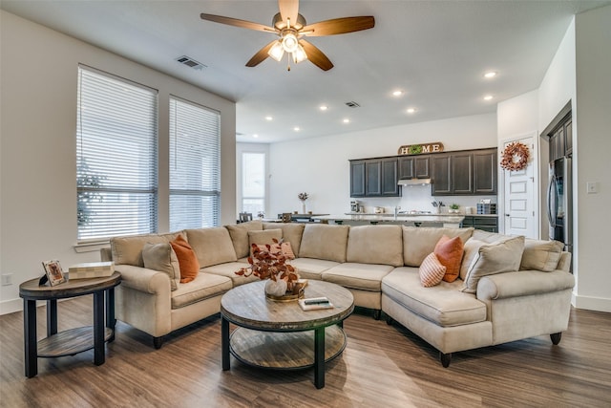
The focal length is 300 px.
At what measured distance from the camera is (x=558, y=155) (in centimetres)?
439

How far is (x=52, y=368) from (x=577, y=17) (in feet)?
19.0

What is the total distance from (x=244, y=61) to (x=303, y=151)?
16.9 feet

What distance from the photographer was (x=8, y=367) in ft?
6.98

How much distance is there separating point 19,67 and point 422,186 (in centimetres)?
736

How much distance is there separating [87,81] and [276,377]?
4185 mm

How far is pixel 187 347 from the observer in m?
2.45

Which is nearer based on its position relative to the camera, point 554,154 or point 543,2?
point 543,2

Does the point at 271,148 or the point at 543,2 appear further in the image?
the point at 271,148

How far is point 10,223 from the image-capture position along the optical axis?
3.16m

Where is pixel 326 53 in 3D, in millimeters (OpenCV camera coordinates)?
(278, -1955, 3846)

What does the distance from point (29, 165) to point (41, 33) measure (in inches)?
59.5

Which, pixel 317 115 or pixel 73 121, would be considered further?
pixel 317 115

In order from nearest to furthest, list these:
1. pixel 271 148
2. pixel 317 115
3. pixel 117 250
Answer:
1. pixel 117 250
2. pixel 317 115
3. pixel 271 148

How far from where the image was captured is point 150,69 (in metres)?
4.40

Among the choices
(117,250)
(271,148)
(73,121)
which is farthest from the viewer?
(271,148)

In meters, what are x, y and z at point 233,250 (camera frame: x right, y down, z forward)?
(-0.92, 0.59, 3.77)

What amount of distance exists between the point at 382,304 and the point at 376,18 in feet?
9.67

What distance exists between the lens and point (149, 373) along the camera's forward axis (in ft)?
6.81

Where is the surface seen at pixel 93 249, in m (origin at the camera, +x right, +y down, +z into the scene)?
(-2.75, 0.59, 3.84)

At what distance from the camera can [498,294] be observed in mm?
2143

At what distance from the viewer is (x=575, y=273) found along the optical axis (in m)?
3.33

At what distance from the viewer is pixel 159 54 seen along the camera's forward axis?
13.0 ft
